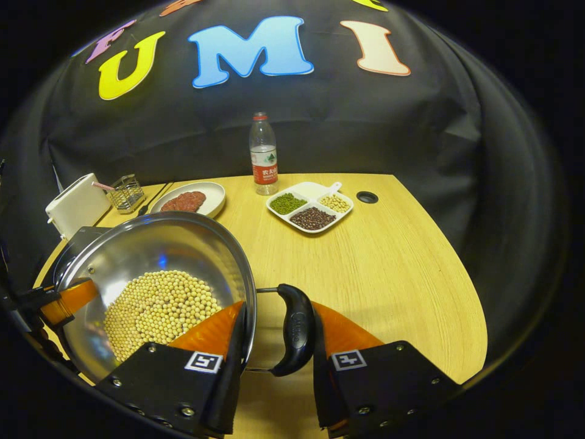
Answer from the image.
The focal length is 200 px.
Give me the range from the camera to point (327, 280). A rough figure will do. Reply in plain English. The scene depth at point (327, 280) is 27 centimeters.
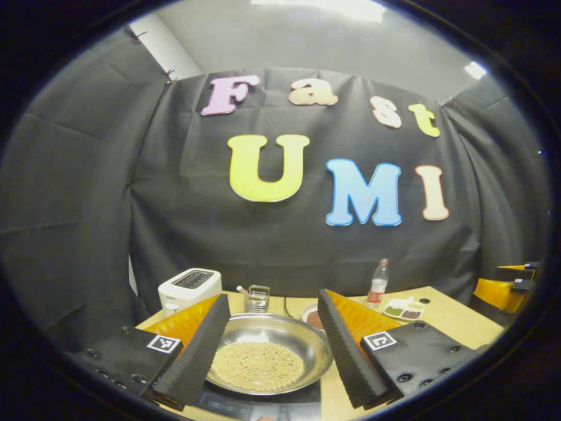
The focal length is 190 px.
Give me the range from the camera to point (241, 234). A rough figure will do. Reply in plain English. The scene depth at point (241, 234) is 75 centimeters.
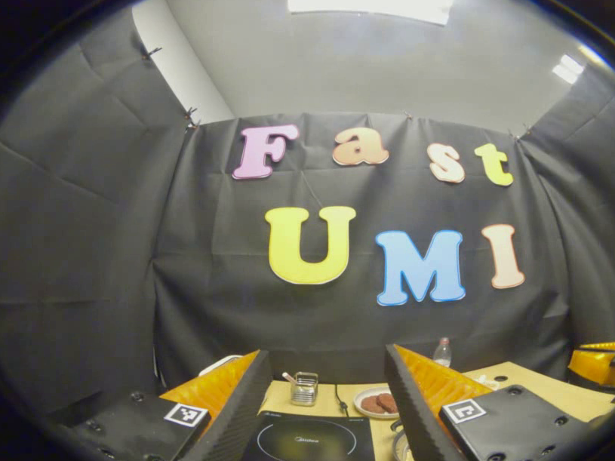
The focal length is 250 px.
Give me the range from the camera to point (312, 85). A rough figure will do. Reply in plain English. The scene depth at point (312, 85) is 206 centimeters.
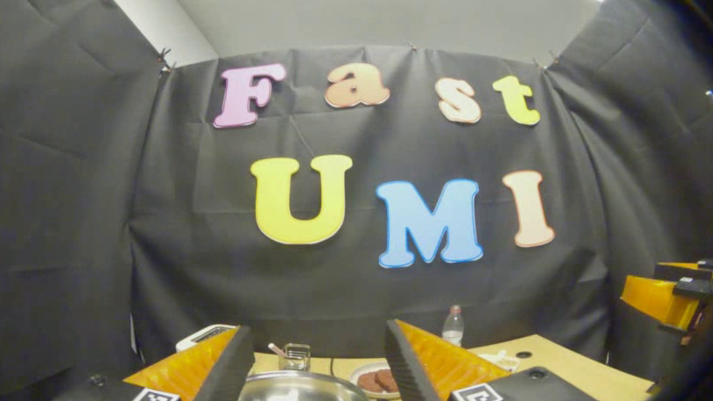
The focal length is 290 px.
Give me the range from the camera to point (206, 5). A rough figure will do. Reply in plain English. The scene depth at point (206, 5) is 161 centimeters.
